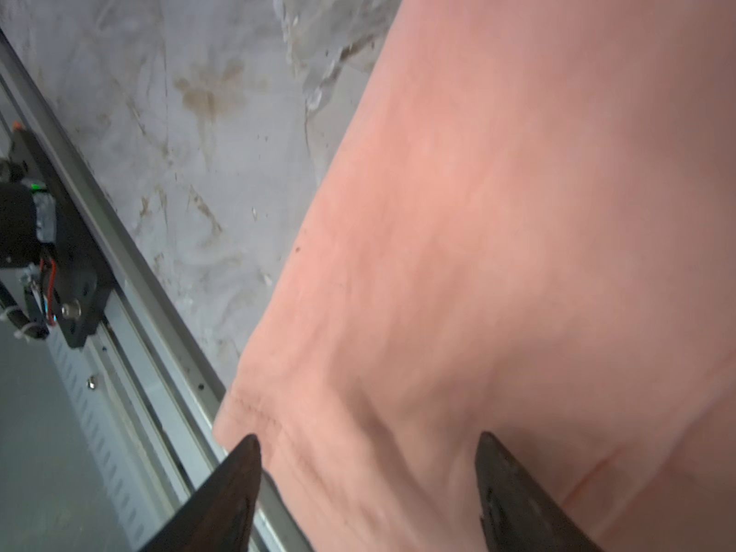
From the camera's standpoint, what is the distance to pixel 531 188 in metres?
0.093

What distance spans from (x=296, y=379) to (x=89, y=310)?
183 millimetres

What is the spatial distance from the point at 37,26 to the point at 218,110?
27.1 centimetres

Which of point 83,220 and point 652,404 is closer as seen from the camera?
point 652,404

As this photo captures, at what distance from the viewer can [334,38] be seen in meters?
0.125

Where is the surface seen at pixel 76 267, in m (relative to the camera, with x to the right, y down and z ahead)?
(-0.209, -0.006, 0.222)

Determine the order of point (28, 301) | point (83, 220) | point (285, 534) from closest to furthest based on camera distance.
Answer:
1. point (285, 534)
2. point (83, 220)
3. point (28, 301)

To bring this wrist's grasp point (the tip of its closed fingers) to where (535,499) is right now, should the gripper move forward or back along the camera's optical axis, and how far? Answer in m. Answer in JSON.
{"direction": "back", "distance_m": 0.027}

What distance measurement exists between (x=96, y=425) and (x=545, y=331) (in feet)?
0.969

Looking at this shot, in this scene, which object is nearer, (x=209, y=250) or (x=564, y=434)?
(x=564, y=434)

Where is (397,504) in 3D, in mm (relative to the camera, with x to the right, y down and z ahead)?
(11, 79, 115)

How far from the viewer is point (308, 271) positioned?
0.134m

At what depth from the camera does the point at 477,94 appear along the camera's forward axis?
0.327 feet

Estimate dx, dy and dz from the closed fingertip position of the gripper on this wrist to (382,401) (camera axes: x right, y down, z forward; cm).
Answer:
(0.6, -0.5, 2.3)

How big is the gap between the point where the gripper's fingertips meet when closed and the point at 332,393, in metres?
0.036

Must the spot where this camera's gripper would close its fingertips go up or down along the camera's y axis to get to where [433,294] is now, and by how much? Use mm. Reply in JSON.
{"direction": "up", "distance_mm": 43}

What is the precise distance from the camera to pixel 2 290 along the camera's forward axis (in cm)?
27.5

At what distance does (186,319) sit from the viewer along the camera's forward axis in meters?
0.179

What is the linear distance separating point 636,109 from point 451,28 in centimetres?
6.0

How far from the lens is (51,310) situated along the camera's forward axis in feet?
0.793

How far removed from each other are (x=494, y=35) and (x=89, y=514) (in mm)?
373

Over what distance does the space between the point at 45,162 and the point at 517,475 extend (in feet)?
1.252

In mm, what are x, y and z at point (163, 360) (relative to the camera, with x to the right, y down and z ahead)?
(-124, 48, 189)

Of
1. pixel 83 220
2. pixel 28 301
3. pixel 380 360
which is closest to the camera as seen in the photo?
pixel 380 360

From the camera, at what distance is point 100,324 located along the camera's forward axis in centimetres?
22.7

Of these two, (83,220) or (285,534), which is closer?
(285,534)

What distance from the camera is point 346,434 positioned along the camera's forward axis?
125 millimetres
